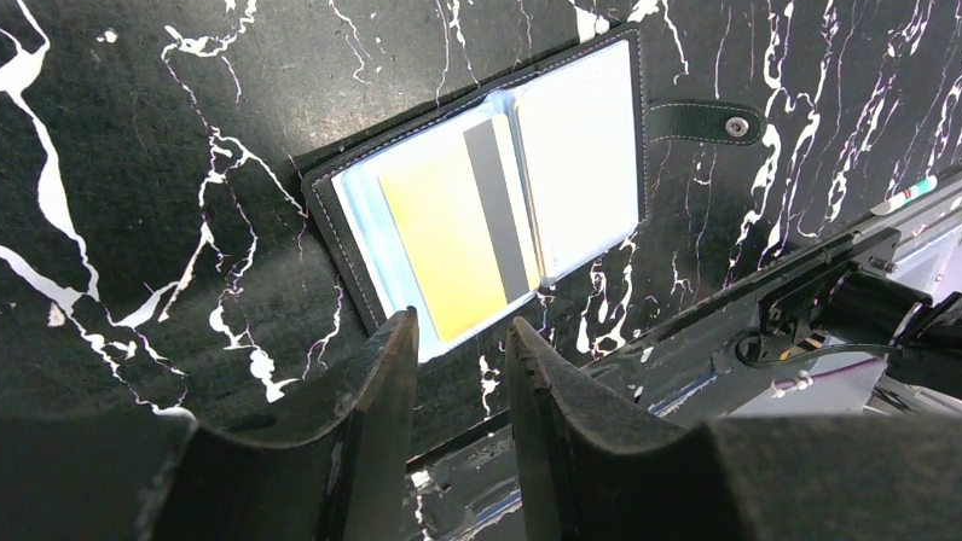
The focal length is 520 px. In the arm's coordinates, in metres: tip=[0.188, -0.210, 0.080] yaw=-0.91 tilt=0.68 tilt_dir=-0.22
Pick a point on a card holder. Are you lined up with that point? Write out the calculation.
Card holder: at (485, 197)
Where the gripper would land if lowered straight down: (381, 248)
Error right in the image ≈ 0.043 m
Error up in the image ≈ 0.012 m
Image right, in the arm's axes = (cos(yaw), sin(yaw)) = (cos(-0.91), sin(-0.91)) = (0.614, -0.790)
Image up, in the arm's axes = (-sin(yaw), cos(yaw)) = (0.790, 0.614)
Move = error right · image right + error up · image up = 0.043 · (0.614, -0.790) + 0.012 · (0.790, 0.614) = (0.036, -0.027) m
Goal = tip + move = (0.188, -0.210) + (0.036, -0.027) = (0.224, -0.237) m
Distance to move = √(0.036² + (-0.027)²) = 0.045 m
Lined up (within 0.02 m)? 0.045 ≥ 0.02, so no
